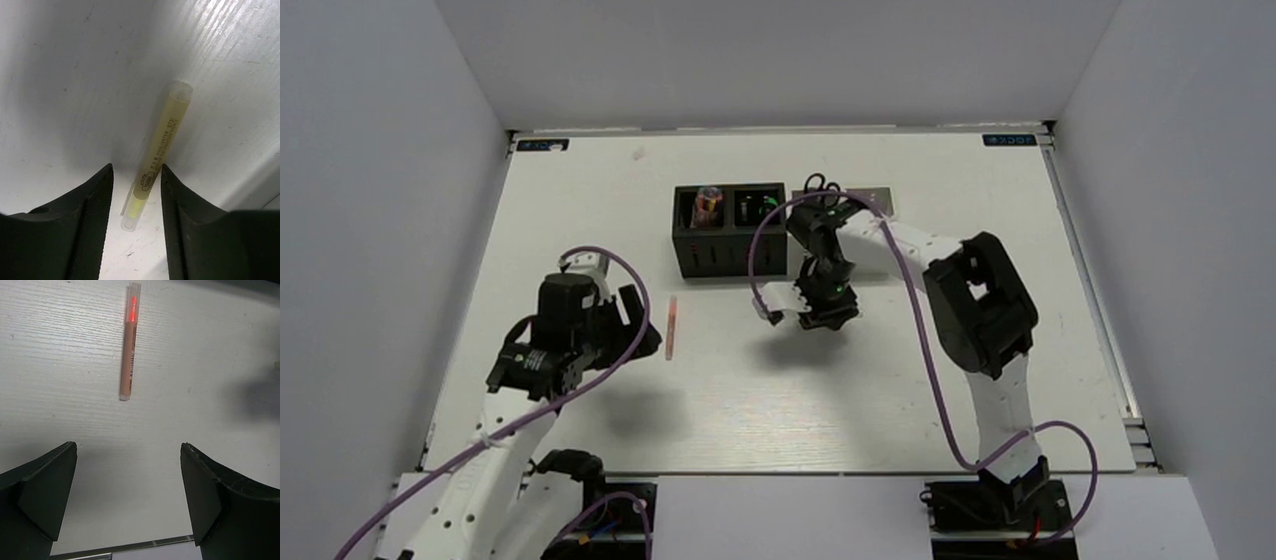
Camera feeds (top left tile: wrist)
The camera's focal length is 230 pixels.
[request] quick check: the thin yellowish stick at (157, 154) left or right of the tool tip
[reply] right
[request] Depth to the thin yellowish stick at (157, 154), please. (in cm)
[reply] 13.2 centimetres
